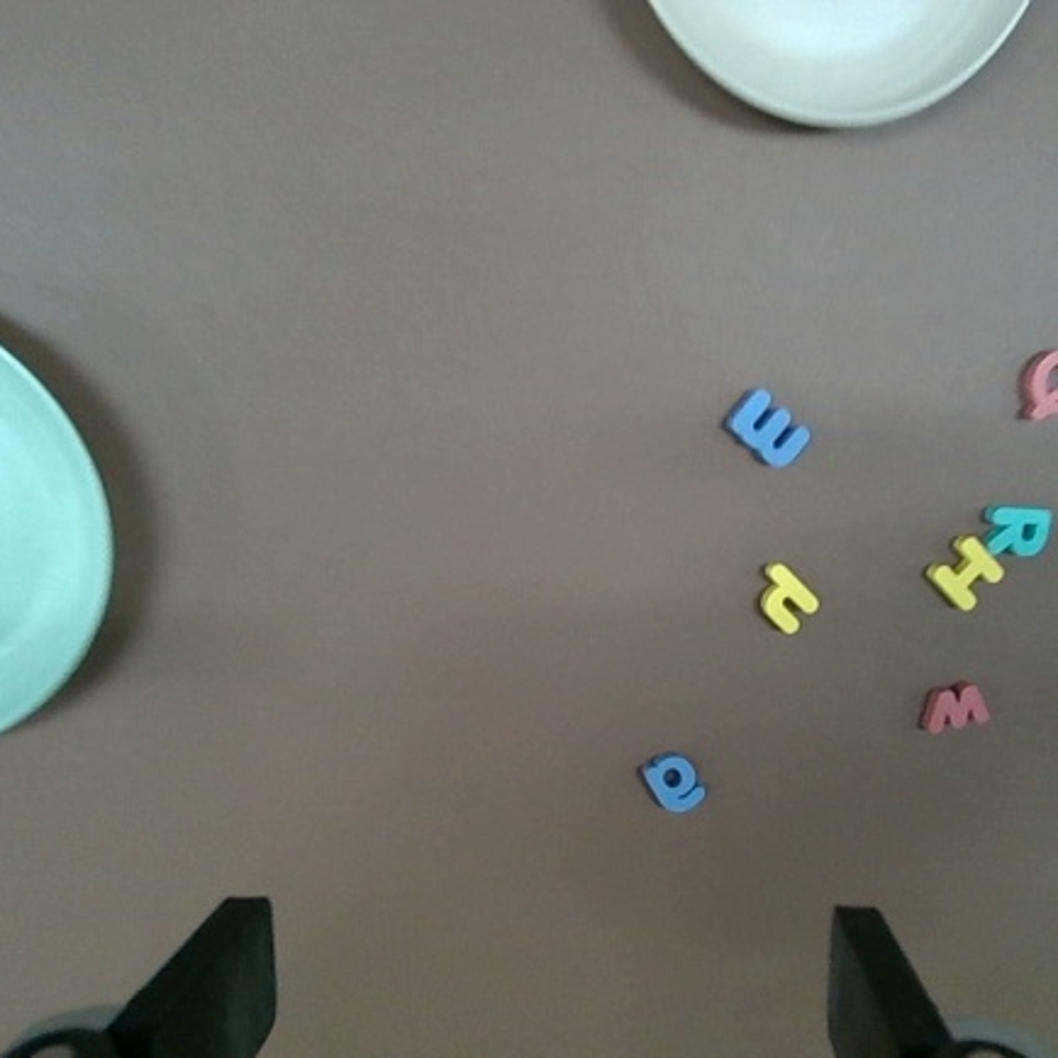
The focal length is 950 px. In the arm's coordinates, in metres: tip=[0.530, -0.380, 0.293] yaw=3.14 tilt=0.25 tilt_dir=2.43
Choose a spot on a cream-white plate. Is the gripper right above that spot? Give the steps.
Cream-white plate: at (820, 62)
Where the gripper would land: (473, 576)
Error right in the picture ≈ 0.165 m
Error up in the picture ≈ 0.226 m
Picture right, in the arm's axes = (cos(yaw), sin(yaw)) = (cos(3.14), sin(3.14)) = (-1.000, 0.002)
Picture up, in the arm's axes = (-sin(yaw), cos(yaw)) = (-0.002, -1.000)
Move = error right × picture right + error up × picture up = 0.165 × (-1.000, 0.002) + 0.226 × (-0.002, -1.000) = (-0.165, -0.226) m
Target = tip + move = (0.530, -0.380) + (-0.165, -0.226) = (0.365, -0.606) m
Length of the move = √((-0.165)² + (-0.226)²) = 0.280 m
Lined up (within 0.02 m)? 0.280 ≥ 0.02, so no
